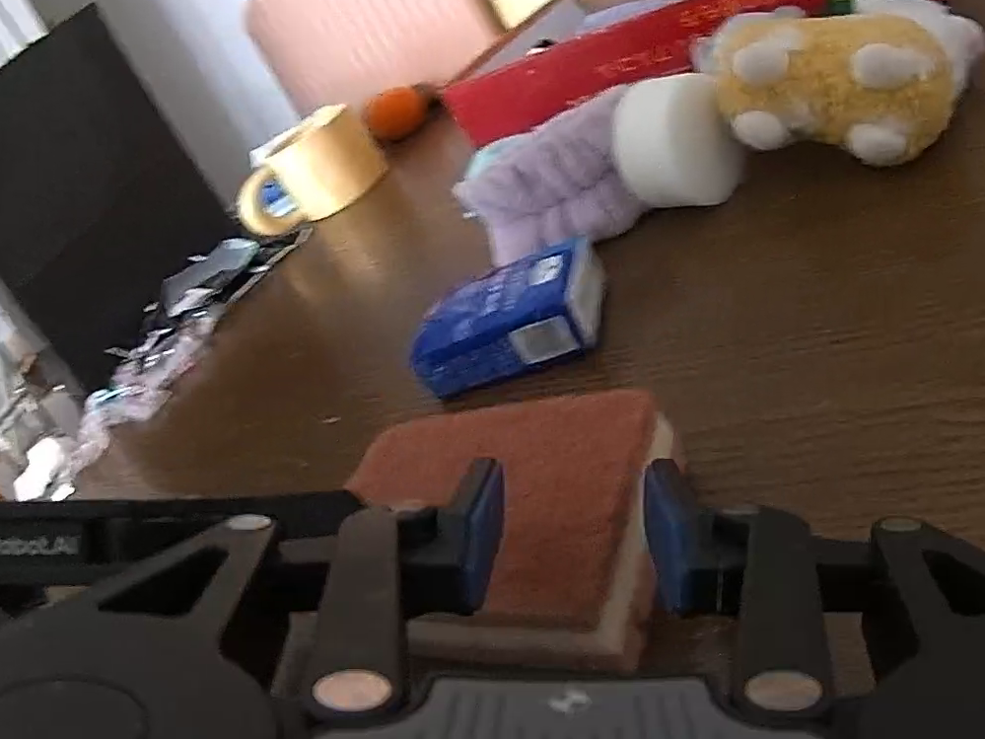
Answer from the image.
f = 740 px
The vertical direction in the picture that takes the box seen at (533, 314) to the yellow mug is up.
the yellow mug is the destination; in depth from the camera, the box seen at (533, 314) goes farther
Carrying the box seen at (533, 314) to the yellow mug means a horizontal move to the left in the frame.
